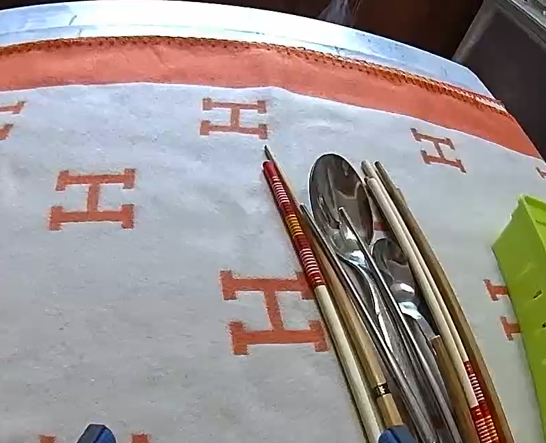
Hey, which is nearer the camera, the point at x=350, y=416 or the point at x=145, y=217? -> the point at x=350, y=416
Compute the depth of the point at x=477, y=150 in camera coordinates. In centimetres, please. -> ~36.6 cm
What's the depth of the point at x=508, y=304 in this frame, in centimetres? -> ~24.8 cm
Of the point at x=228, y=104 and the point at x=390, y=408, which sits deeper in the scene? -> the point at x=228, y=104
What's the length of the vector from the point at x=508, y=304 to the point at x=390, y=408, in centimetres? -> ~13.2 cm
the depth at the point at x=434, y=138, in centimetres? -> ~35.0 cm
